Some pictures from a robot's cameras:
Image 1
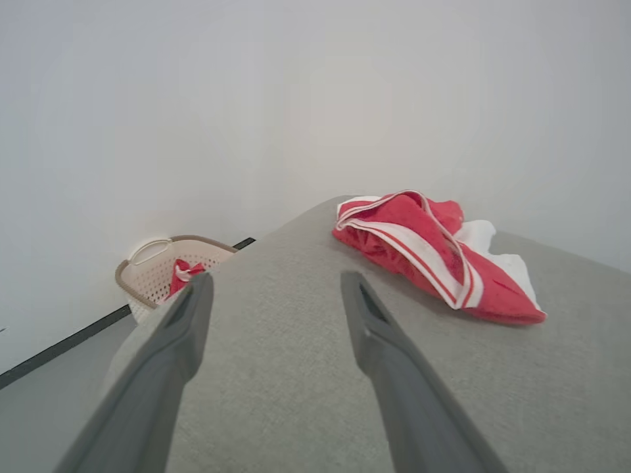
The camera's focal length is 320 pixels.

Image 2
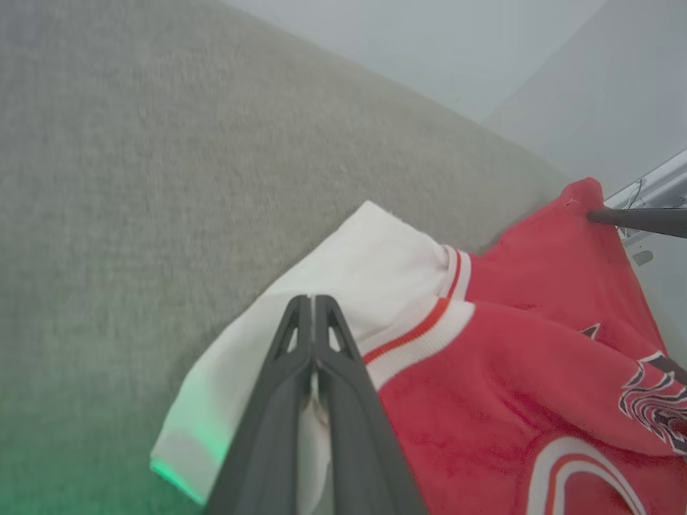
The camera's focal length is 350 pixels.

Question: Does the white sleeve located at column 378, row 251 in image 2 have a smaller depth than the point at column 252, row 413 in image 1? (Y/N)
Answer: Y

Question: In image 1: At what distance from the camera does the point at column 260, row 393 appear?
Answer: 229 millimetres

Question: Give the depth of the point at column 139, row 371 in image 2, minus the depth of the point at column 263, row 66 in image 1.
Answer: -653 millimetres

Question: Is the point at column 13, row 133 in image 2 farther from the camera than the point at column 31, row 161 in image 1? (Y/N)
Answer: N

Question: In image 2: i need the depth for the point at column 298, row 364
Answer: 76 millimetres

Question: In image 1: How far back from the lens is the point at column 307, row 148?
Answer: 786 millimetres

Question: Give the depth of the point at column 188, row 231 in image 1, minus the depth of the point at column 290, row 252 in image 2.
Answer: 696 millimetres

